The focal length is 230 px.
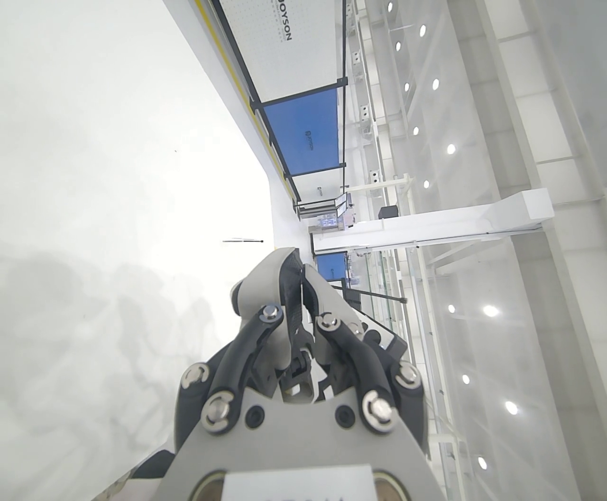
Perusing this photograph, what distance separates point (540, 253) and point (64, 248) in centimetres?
381.1

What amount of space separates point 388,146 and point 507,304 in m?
3.956

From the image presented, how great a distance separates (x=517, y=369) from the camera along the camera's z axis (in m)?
2.715

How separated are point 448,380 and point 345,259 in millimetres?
3258

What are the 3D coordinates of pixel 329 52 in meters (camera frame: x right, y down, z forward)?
(0.246, -1.772, 1.767)

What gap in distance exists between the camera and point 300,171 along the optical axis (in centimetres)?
323.9

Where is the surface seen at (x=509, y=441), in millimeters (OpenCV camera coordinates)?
(2912, 2467, 2824)

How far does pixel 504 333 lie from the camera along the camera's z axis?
292.2cm

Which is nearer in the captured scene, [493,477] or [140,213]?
[140,213]

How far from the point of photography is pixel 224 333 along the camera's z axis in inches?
14.60

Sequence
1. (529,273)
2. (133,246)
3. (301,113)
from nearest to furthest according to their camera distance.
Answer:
(133,246), (301,113), (529,273)

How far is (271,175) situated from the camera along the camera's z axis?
269.5 cm

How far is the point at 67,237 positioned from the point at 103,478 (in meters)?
0.197

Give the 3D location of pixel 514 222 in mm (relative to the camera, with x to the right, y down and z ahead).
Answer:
(2494, -498, 2451)

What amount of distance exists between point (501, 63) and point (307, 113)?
8.101 ft

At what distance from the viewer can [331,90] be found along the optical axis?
207.1 centimetres

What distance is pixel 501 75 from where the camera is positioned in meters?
2.466

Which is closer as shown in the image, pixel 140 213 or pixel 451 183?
pixel 140 213

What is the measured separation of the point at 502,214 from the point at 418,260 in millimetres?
2271

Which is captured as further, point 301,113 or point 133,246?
point 301,113

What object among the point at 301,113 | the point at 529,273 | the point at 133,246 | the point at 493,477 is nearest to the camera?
the point at 133,246

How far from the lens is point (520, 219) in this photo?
236.8cm

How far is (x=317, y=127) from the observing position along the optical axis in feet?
8.159
